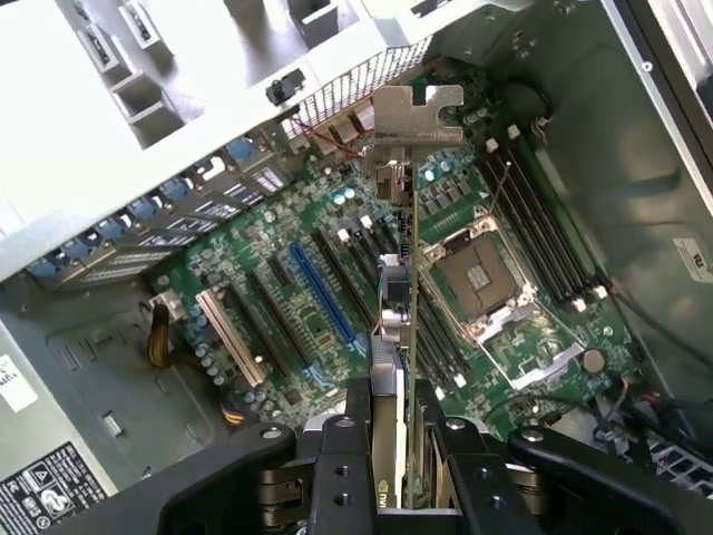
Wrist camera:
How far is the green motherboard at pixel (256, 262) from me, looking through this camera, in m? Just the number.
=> 0.356
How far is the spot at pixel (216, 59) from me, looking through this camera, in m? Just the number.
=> 0.358
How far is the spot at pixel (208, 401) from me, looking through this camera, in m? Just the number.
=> 0.350
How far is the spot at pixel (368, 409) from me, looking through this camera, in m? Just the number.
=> 0.123
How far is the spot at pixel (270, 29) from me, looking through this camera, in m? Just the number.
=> 0.359
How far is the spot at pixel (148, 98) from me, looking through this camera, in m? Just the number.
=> 0.339
